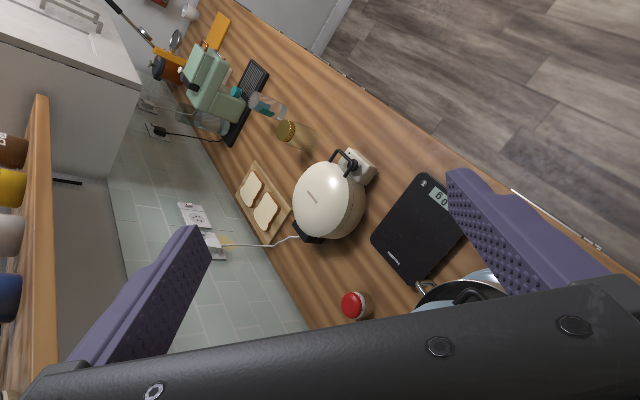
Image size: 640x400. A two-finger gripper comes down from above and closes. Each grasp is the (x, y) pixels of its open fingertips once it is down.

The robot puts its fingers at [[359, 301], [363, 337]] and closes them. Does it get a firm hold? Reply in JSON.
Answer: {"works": false, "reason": "finger_hits_object"}

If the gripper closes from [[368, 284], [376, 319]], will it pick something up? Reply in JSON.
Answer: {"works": false, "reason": "misses"}

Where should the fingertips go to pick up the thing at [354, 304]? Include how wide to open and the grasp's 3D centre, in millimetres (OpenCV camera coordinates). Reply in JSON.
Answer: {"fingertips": [[355, 287], [359, 322]], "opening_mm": 82, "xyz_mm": [91, 255, 824]}

